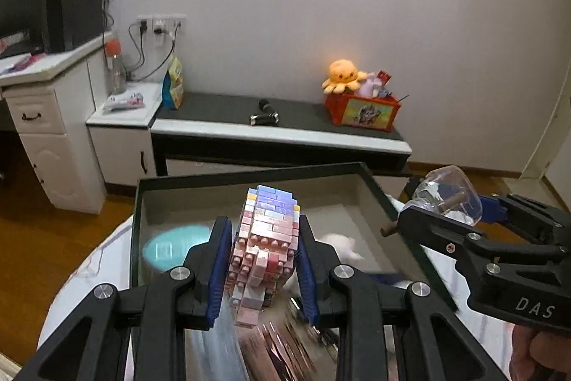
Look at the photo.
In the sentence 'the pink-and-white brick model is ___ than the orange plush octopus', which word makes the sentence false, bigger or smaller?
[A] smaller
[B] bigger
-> B
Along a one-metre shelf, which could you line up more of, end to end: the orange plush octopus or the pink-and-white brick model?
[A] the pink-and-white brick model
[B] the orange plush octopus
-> A
